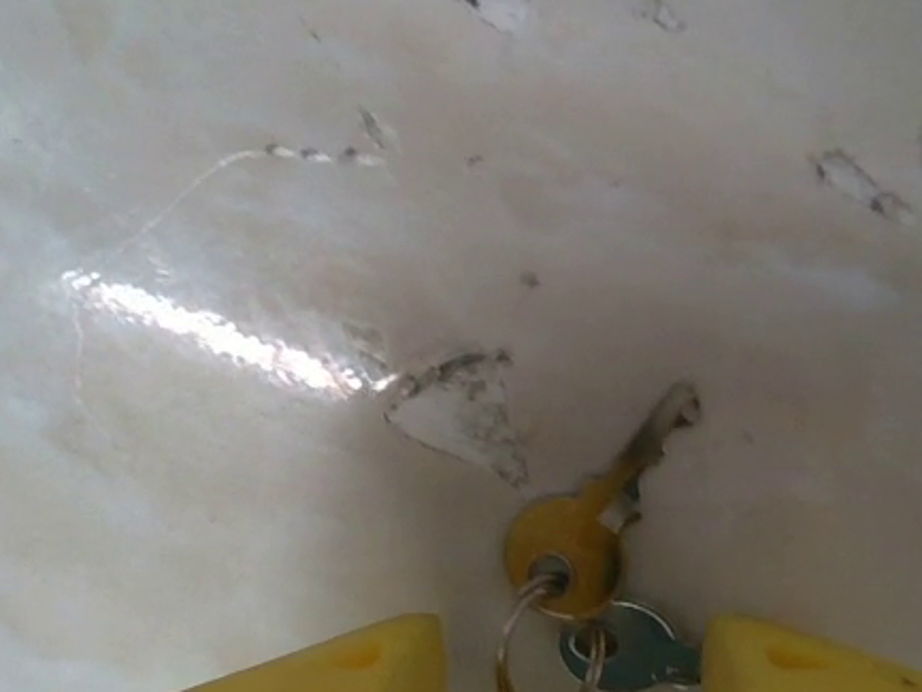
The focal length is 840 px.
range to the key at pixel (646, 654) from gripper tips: 0.4in
